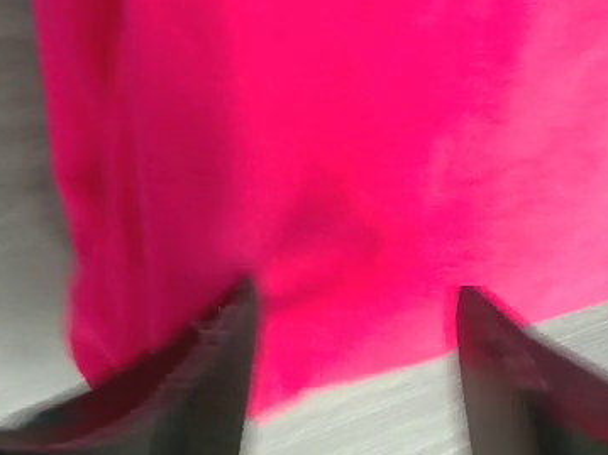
Q1. Please report how much more distance separates the camera from point (419, 337) than from point (349, 212). Report lengths in cm.
A1. roughly 2.6 centimetres

Q2. What's the camera depth reading for point (117, 334), in cm?
A2. roughly 14.4 centimetres

Q3. From the camera, how far is point (386, 105), in cm?
A3. roughly 15.1 centimetres

Q4. depth check: point (431, 237) vs point (359, 61), which is farther
A4. point (431, 237)

Q5. please estimate depth for point (424, 131)
Report lengths in cm.
A5. roughly 15.9 centimetres

Q6. Find the distance between point (424, 131) and point (386, 105). Report lengths in cm.
A6. roughly 1.3 centimetres

